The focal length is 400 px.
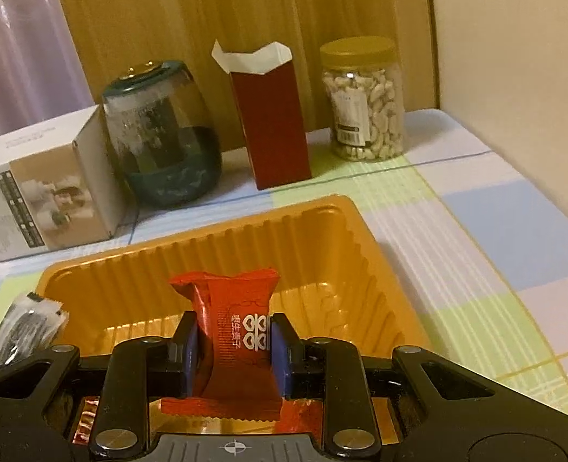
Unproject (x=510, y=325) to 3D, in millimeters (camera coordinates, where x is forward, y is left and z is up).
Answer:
(267, -173, -70)

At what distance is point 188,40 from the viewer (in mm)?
484

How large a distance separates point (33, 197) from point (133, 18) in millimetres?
266

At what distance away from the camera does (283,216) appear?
318mm

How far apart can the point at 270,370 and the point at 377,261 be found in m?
0.146

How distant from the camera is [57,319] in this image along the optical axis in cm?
17.2

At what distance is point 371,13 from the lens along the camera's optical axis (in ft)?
1.633

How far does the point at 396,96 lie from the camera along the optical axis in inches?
17.80

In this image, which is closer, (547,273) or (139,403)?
(139,403)

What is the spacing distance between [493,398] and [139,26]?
54.6 cm

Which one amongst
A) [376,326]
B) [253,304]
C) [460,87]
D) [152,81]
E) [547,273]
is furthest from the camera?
[460,87]

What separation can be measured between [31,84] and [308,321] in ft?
4.598

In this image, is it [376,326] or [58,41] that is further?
[58,41]

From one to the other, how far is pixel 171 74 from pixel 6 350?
339 mm

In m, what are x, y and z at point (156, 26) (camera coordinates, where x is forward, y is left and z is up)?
(0.465, 0.161, 0.270)

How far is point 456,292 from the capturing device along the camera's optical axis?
304 millimetres

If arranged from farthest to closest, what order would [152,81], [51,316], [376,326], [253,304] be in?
[152,81], [376,326], [51,316], [253,304]

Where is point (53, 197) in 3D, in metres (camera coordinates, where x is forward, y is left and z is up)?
(0.409, 0.262, 0.038)

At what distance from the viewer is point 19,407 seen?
2.18 inches

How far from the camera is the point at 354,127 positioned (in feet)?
1.528

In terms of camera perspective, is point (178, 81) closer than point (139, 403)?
No

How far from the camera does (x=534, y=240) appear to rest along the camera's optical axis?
0.329 m

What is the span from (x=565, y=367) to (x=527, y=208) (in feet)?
0.623
